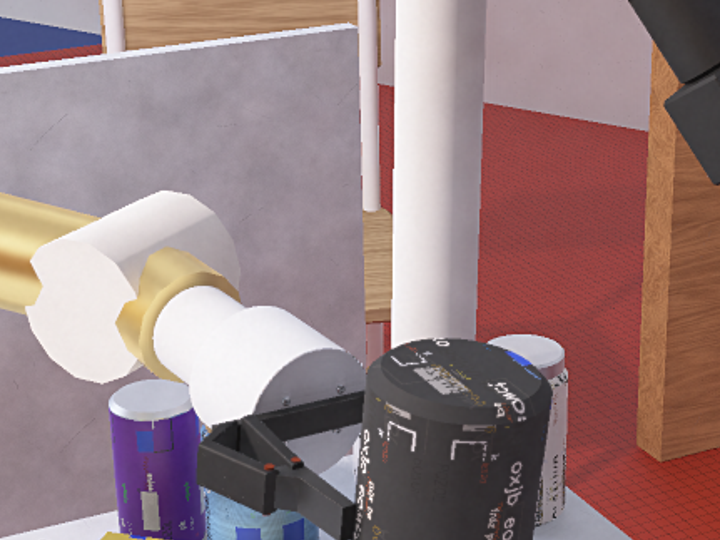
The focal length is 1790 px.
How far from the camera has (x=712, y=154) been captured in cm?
110.9

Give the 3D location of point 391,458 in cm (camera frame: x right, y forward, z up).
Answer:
(1.4, 80.4, -8.5)

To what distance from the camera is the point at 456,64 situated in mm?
1168

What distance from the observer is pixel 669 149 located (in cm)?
280.9

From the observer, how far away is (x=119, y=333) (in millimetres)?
1033

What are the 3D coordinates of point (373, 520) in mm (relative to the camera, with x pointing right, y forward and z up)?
(6, 823, -116)

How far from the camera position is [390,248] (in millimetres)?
2678

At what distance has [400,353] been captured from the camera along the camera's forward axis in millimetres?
836

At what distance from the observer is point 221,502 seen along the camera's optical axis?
1267 mm

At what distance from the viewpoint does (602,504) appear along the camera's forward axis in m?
2.871

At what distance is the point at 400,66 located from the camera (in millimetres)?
1185
